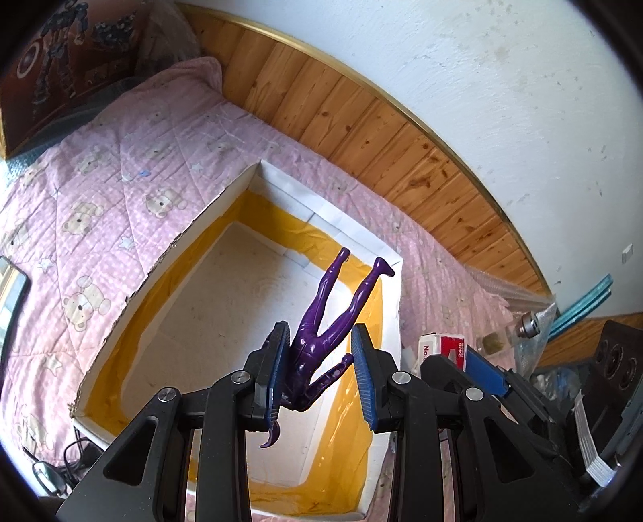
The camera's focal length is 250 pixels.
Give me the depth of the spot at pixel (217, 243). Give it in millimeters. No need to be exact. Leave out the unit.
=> 313
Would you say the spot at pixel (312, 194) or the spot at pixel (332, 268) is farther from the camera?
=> spot at pixel (312, 194)
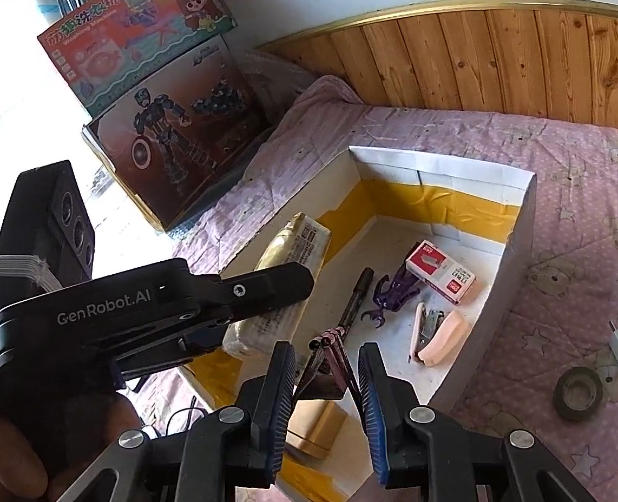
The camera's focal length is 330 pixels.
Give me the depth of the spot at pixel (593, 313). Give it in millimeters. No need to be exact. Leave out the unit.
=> 232
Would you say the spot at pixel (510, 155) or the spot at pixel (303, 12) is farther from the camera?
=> spot at pixel (303, 12)
